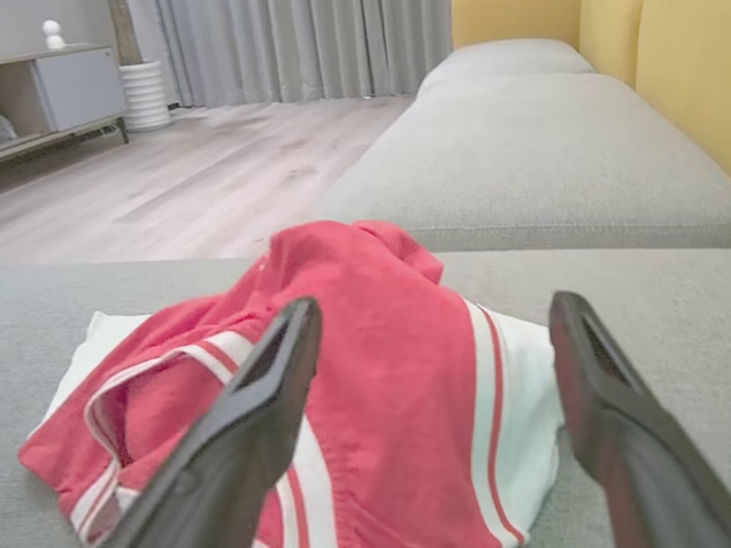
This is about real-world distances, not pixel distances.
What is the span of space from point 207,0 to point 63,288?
3731mm

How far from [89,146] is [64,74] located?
54.1 cm

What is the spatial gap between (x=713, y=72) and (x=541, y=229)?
49.2cm

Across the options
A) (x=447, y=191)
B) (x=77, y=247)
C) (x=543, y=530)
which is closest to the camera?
(x=543, y=530)

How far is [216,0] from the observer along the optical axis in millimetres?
3690

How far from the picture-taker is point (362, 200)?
71.4cm

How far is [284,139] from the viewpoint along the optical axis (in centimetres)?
277.0

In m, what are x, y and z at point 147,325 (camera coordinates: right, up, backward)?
(-0.112, -0.027, -0.308)

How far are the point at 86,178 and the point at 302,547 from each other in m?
2.597

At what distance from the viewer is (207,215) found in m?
1.860

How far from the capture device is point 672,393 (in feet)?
0.887

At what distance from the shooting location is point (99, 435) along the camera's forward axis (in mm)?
245

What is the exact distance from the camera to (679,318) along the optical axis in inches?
13.03

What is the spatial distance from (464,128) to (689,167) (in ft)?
1.190

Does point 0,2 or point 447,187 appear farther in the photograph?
point 0,2

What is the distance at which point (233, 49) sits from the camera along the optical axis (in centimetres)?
379.6

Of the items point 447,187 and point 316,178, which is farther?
point 316,178

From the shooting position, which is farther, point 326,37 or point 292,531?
point 326,37

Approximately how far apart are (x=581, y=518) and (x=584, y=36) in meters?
2.422

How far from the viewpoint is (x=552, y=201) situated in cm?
63.0

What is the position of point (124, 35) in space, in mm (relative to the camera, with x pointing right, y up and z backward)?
(-1305, 1306, -3216)

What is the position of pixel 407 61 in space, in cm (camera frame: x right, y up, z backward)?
(26.7, 134.4, -356.4)

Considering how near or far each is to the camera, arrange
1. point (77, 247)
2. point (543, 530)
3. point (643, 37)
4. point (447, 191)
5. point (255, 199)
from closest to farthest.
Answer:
1. point (543, 530)
2. point (447, 191)
3. point (643, 37)
4. point (77, 247)
5. point (255, 199)
